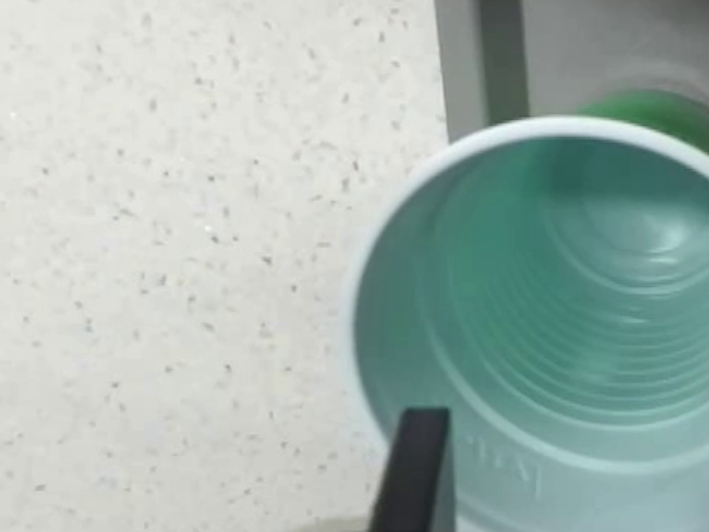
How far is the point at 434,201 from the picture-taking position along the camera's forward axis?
22.2 cm

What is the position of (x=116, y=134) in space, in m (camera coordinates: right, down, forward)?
(-0.069, -0.039, 0.352)

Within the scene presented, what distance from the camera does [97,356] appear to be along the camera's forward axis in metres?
0.38

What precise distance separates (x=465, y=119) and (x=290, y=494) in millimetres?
142

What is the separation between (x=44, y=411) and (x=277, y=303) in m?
0.10

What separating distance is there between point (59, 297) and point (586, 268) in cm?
17.5

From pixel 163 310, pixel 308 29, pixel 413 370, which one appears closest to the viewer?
pixel 413 370

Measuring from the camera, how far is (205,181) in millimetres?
346

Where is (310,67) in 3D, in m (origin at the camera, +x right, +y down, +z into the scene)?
(-0.011, -0.056, 0.324)

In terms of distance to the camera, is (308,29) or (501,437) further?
(308,29)

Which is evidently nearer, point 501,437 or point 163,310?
point 501,437

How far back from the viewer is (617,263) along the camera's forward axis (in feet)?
0.97

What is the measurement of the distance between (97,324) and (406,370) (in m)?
0.18

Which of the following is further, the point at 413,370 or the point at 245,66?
the point at 245,66

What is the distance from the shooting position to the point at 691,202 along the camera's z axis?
289mm

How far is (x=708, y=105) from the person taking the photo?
0.29 m

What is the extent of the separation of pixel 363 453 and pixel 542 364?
0.12 metres

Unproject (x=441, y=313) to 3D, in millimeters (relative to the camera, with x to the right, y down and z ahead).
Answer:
(18, 10, 236)

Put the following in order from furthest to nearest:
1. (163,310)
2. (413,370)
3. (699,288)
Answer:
(163,310) > (699,288) > (413,370)

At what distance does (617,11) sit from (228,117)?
0.12 metres

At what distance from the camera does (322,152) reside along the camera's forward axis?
331 mm

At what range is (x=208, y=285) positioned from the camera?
0.36 metres

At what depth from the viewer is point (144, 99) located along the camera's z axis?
0.34 meters
